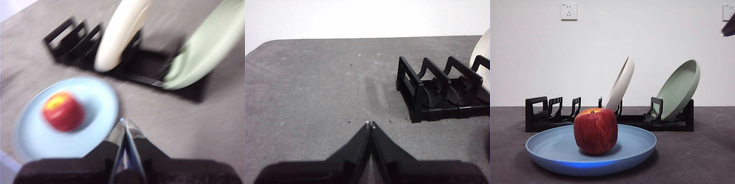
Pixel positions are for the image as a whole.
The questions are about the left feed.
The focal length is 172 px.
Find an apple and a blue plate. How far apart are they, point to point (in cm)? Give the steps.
Apple: pixel (63, 110), depth: about 28.5 cm
Blue plate: pixel (100, 104), depth: about 36.6 cm
Difference across the image: about 4.8 cm
Depth difference = 36.6 - 28.5 = 8.1 cm
Straight-line distance = sqrt(difference across the image^2 + depth difference^2) = sqrt(4.8^2 + 8.1^2) = 9.4 cm
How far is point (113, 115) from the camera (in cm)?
33.0
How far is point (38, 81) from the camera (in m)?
0.448
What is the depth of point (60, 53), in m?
0.468
